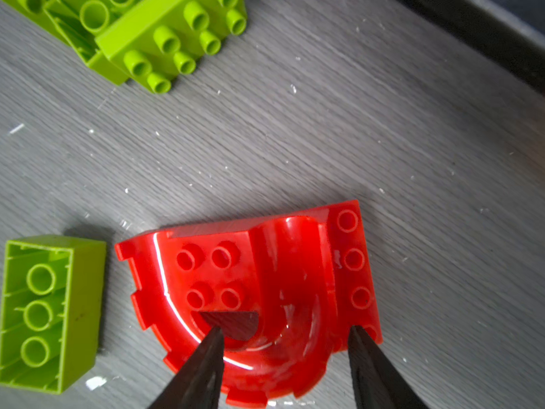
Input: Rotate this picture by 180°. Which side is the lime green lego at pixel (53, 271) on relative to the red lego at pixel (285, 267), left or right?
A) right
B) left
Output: A) right
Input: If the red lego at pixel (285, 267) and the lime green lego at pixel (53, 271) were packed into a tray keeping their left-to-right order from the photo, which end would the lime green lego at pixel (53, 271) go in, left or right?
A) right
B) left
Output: B) left
